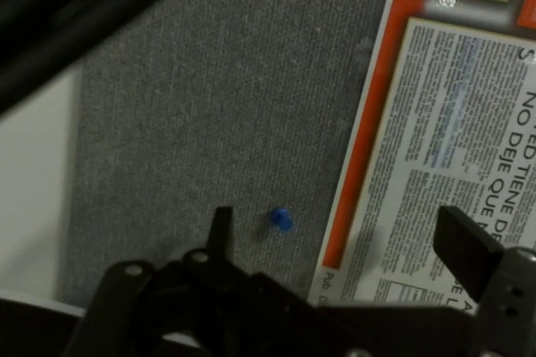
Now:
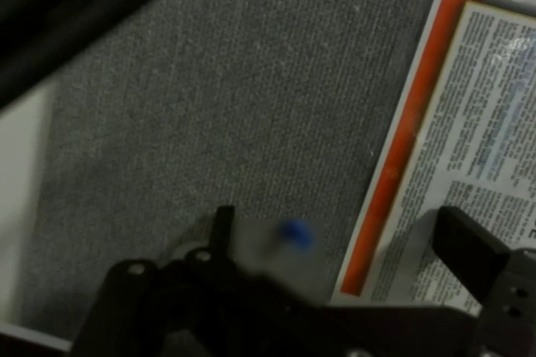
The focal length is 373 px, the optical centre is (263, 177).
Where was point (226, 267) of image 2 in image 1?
on the gripper
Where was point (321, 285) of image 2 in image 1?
[306, 262]
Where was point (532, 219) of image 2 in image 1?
[483, 199]
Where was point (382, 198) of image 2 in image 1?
[351, 187]
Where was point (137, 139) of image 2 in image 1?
[146, 147]
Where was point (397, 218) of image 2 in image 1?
[365, 202]
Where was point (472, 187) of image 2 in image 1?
[428, 174]
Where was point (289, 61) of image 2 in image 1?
[265, 76]
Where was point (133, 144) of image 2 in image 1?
[143, 151]
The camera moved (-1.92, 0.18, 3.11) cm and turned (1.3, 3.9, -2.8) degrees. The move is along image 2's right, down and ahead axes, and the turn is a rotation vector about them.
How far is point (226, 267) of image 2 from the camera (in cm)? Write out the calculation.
Match in image 1: it moves with the camera, so can't triangulate
Depth: about 10.9 cm
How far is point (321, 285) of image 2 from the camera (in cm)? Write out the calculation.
Match in image 1: (306, 262)
Lens distortion: small
With the camera's turn undone = (306, 262) rotated by (-1.3, -3.9, 2.8) degrees = (276, 272)
Parallax in x = 276 - 321 = -45 px
Pixels from centre = 276 - 263 = 13 px
Depth = (focal length * move right - pixels from centre * move ahead) / parallax = (373 * (-1.92) - 13 * 3.11) / (-45) = (-716.16 - 40.43) / (-45) = -756.59 / (-45) = 16.8 cm
